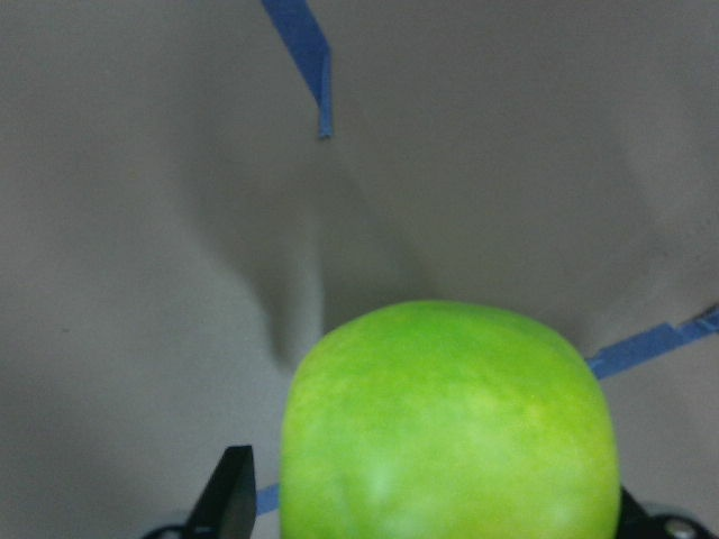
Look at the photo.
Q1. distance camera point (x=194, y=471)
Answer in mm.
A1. 186

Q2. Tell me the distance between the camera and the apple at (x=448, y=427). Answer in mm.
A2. 127

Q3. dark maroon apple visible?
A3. nope

